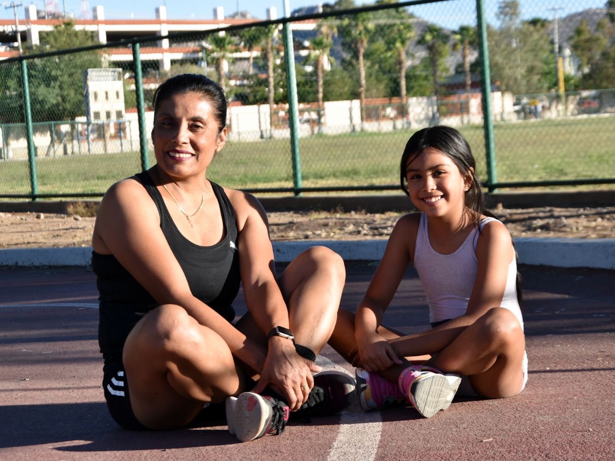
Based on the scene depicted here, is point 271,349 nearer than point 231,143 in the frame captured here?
Yes

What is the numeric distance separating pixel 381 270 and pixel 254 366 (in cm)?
87

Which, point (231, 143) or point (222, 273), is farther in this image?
point (231, 143)

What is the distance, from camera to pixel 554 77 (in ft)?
87.1

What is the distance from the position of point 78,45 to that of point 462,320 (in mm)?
62796

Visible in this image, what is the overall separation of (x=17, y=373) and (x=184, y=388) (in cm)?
176

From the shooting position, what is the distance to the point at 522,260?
267 inches

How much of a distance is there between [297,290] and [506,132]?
18.3 meters

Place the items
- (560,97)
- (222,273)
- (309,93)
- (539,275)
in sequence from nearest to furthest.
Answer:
(222,273) → (539,275) → (309,93) → (560,97)

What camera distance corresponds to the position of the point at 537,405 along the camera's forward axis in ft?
11.1

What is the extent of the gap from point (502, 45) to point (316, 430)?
18266 mm

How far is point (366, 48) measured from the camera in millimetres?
18990

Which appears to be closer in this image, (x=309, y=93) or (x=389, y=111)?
(x=309, y=93)

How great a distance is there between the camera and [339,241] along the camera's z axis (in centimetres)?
750

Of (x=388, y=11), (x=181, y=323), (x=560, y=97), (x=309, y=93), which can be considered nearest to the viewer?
(x=181, y=323)

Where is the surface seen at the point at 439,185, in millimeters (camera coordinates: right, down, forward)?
(580, -198, 3533)

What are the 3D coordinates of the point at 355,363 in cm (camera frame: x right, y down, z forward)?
(22, 61, 368)

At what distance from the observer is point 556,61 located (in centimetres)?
2273

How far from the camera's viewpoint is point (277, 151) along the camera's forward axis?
16.2m

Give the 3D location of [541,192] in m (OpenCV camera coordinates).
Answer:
(2.69, -0.44, 9.24)

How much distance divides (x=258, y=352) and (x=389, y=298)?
790 millimetres

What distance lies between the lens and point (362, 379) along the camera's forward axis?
136 inches

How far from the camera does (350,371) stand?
4161 millimetres
